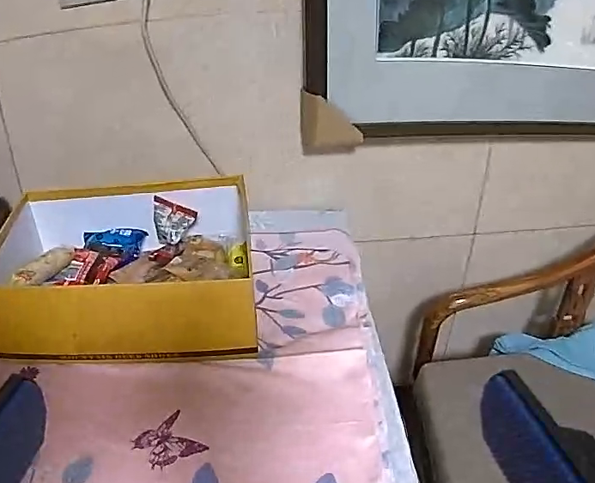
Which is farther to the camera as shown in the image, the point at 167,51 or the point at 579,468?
the point at 167,51

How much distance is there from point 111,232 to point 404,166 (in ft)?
1.568

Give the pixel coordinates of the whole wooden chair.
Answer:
(554, 405)

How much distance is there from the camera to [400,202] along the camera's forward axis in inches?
35.49

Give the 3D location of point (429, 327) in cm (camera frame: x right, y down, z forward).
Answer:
(23.9, 15.5, 92.8)

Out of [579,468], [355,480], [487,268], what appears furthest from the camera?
[487,268]

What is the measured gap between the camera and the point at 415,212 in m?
0.918

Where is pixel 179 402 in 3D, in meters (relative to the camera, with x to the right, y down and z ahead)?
(-0.128, 0.177, 0.551)

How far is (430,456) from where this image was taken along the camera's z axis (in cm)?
77.9

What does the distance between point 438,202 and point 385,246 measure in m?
0.126

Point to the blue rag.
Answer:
(588, 349)

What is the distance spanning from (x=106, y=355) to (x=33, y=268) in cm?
14.8

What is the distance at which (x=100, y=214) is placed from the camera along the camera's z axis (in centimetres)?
72.5

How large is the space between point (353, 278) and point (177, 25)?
433 mm

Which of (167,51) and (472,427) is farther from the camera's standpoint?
(472,427)

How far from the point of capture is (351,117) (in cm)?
76.4

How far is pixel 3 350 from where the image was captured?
0.568 m

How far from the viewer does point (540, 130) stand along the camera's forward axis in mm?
819

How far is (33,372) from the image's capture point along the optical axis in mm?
572
